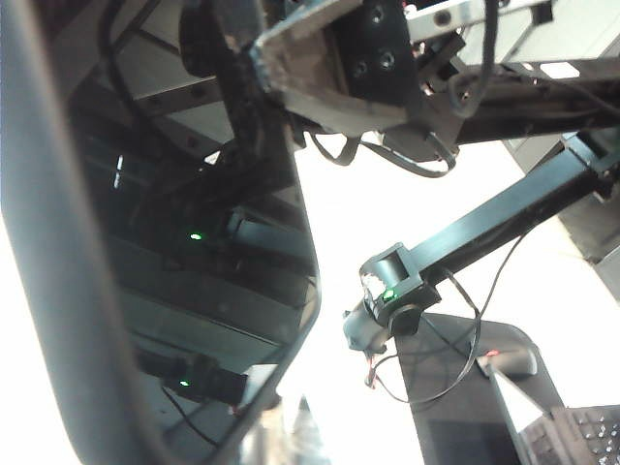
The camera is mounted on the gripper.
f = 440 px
The range from the camera to the point at (462, 261) is 46.7cm.
The range from the camera to the point at (399, 103) is 16.9cm.
The range from the camera to the point at (573, 164) is 38.7cm.
The range from the camera to the point at (348, 296) is 63.3cm.
The range from the camera to the point at (333, 71) is 16.1cm.
The range from the camera to the point at (367, 299) is 51.1cm.
The estimated depth of the point at (353, 324) from the camera is 55.1cm.
